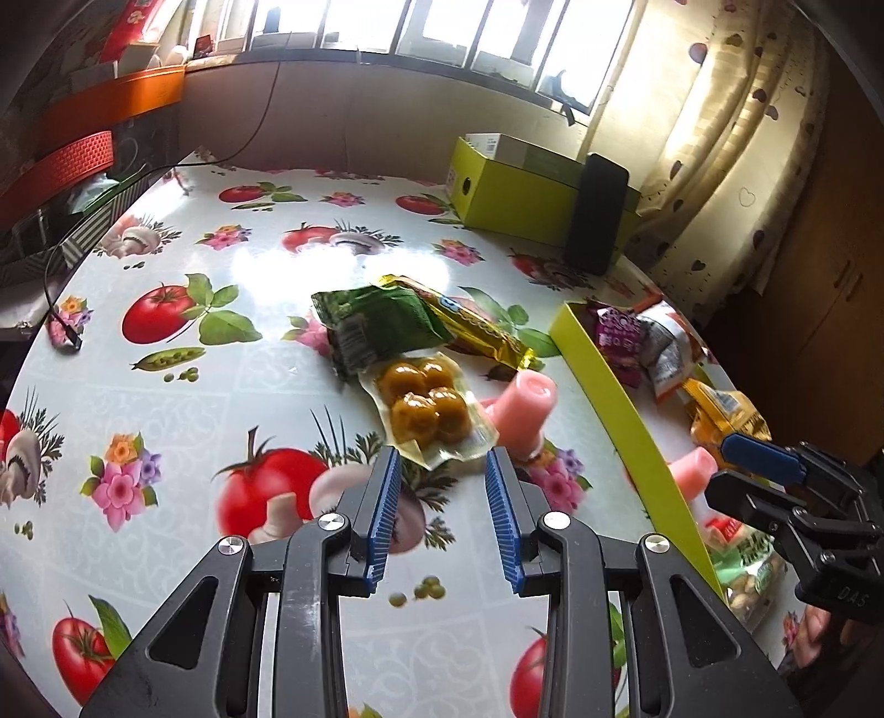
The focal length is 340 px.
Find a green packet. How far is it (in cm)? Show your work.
Pixel: (373, 325)
Opposite edges: (328, 337), (422, 303)
Size in the image = √((422 − 328)² + (337 − 303)²) = 100 px
Real size ≈ 6.2 cm
Depth = focal length × real size ÷ size in the image = 340 × 6.2 ÷ 100 = 21.1 cm
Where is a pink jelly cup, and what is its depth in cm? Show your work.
Pixel: (520, 412)
Opposite edges: (499, 436), (556, 389)
Size in the image = √((556 − 499)² + (436 − 389)²) = 74 px
Real size ≈ 4.1 cm
Depth = focal length × real size ÷ size in the image = 340 × 4.1 ÷ 74 = 18.8 cm
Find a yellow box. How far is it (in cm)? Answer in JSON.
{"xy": [492, 195], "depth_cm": 37.8}
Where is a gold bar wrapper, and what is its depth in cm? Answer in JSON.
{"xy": [474, 330], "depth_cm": 23.5}
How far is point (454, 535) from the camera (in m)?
0.15
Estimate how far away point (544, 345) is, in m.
0.28
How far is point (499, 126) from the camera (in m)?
0.53
